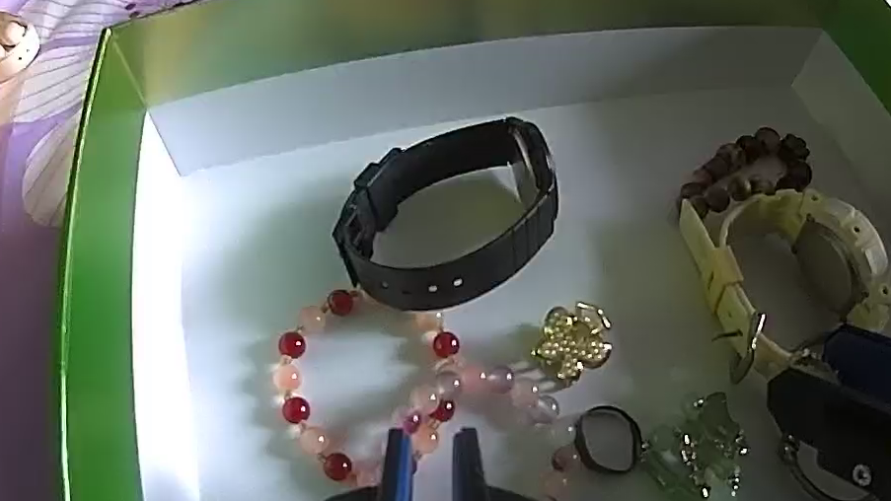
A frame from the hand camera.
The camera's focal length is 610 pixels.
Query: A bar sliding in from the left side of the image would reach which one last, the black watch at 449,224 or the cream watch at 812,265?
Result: The cream watch.
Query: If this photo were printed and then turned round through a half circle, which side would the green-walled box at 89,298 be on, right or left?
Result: Right.
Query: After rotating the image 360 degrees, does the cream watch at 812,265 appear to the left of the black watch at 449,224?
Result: No.
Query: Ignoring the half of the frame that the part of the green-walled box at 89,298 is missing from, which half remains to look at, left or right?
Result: Left.
